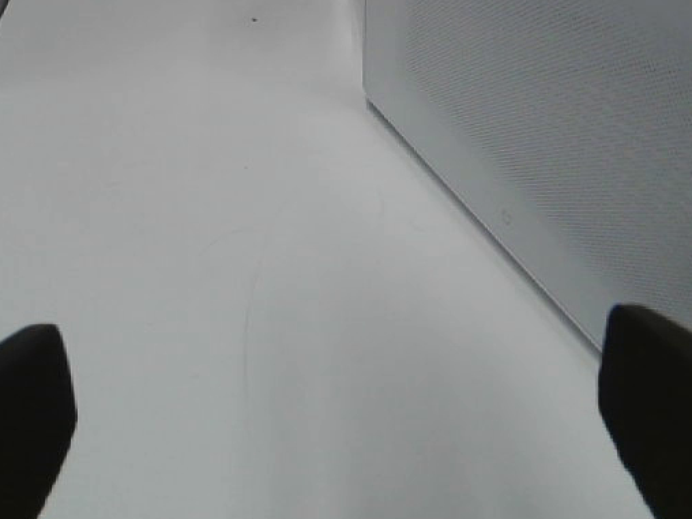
Compute the depth of the surface at (x=304, y=392) in camera coordinates. (Unit: centimetres) Roughly is fine. -> 39cm
So how far away from us is the surface at (x=281, y=179) in this picture in centimetres? Roughly is fine. -> 49cm
Is the surface at (x=364, y=427) or is the surface at (x=239, y=154) the farther one from the camera? -> the surface at (x=239, y=154)
How far does the surface at (x=40, y=458) lie from the point of view of this shot in centimetres? Roughly is fine. -> 11cm
How far is the surface at (x=40, y=458) located from the surface at (x=488, y=139) in centimetres? Roughly is fine. -> 34cm
Which one is deeper in the image, the surface at (x=488, y=139) or the surface at (x=270, y=75)? -> the surface at (x=270, y=75)
Based on this photo, what's the distance between the surface at (x=281, y=179) and the surface at (x=364, y=427) in centimetres? Roughly is fine. -> 20cm
